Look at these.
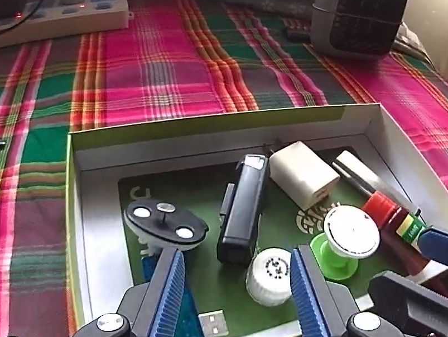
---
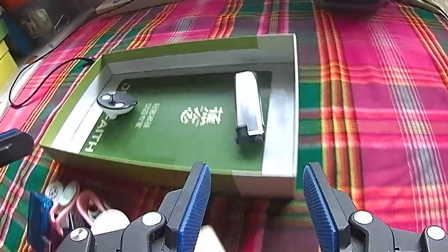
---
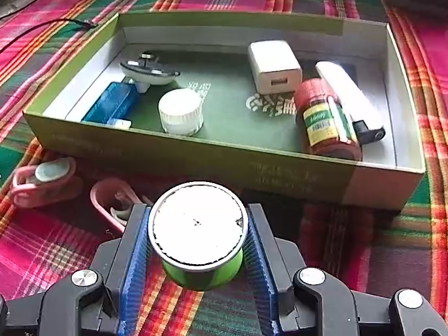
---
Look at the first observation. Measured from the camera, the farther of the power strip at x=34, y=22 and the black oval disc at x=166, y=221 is the power strip.
